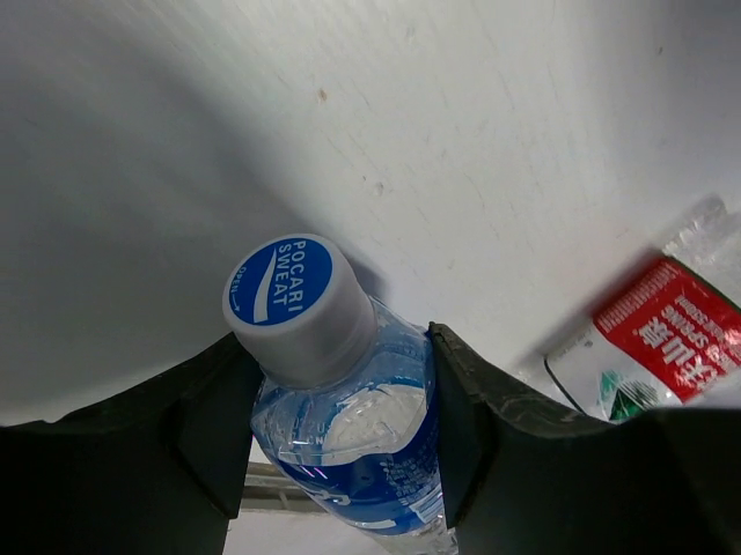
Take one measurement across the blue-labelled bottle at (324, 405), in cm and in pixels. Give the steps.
True size: about 5.1 cm
Opposite edges: (251, 424), (434, 379)
Size in pixels = sqrt((434 - 251)^2 + (424 - 379)^2) = 188 px
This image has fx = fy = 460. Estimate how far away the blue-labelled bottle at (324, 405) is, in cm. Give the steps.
Distance from the camera = focal length * true size / size in pixels = 460 * 5.1 / 188 = 12.5 cm
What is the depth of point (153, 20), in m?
0.08
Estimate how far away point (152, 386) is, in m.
0.09
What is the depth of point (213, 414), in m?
0.10
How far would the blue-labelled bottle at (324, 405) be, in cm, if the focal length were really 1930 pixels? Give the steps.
Distance from the camera = focal length * true size / size in pixels = 1930 * 5.1 / 188 = 52.4 cm
